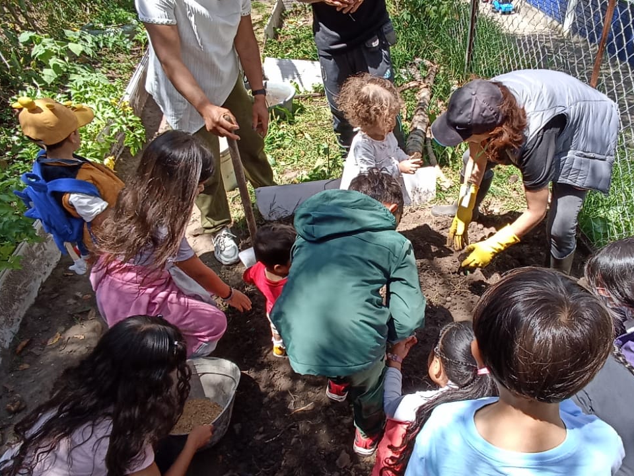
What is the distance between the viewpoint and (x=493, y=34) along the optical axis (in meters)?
4.51

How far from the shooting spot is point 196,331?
2.46 metres

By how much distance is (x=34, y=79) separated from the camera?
15.1ft

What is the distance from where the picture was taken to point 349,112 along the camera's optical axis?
2.75 metres

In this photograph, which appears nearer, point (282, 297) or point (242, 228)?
point (282, 297)

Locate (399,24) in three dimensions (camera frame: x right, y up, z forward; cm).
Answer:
(84, 216, 531)

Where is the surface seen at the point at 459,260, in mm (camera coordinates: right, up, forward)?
(871, -139, 3162)

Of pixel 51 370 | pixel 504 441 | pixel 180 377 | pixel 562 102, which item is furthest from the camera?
pixel 51 370

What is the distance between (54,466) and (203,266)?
1018mm

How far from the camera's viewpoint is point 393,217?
1979 millimetres

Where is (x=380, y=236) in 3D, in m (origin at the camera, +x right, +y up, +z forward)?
(0.23, 0.01, 1.89)

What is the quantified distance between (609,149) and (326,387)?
1.76 metres

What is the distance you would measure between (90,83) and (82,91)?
199 millimetres

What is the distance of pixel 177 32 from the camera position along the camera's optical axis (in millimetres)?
2476

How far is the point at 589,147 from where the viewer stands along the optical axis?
2327 mm

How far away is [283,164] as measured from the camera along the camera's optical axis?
417 centimetres

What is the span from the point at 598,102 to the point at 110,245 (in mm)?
2203

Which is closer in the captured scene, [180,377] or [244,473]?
[180,377]

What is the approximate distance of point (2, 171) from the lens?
12.1 ft

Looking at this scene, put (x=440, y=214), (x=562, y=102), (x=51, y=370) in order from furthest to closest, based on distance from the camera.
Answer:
(x=440, y=214) > (x=51, y=370) > (x=562, y=102)

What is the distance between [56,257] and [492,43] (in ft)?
12.2

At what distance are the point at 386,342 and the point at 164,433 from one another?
831 millimetres

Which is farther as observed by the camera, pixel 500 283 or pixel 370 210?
pixel 370 210
